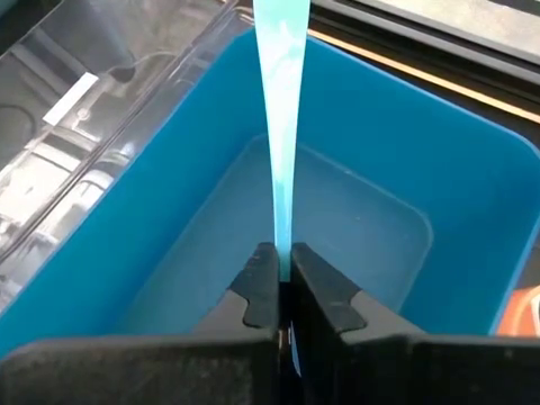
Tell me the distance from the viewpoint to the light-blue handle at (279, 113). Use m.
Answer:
0.104
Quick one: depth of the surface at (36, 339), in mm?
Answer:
120
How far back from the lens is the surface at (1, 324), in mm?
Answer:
103
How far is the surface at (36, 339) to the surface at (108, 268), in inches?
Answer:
1.3
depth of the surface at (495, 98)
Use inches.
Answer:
8.3
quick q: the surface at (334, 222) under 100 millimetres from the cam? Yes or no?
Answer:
no
